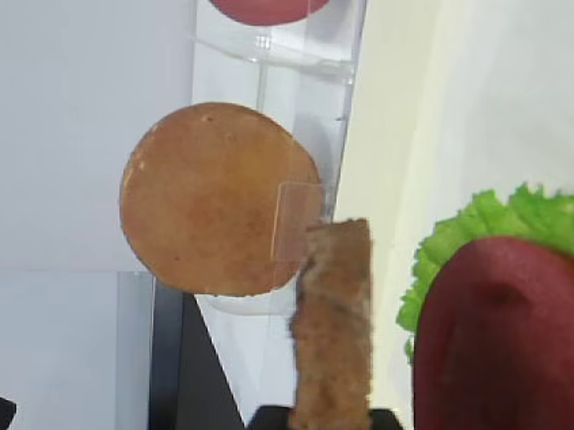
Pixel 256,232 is 0.036 m above the work surface.
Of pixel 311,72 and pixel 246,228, pixel 311,72 is lower.
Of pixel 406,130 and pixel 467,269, pixel 406,130 is lower.
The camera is 0.119 m above the work surface.
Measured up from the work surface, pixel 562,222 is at 0.025 m.
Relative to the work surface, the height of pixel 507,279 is 0.032 m.
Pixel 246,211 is 0.042 m above the work surface.
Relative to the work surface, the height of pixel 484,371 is 0.030 m.
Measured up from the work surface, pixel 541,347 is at 0.031 m.
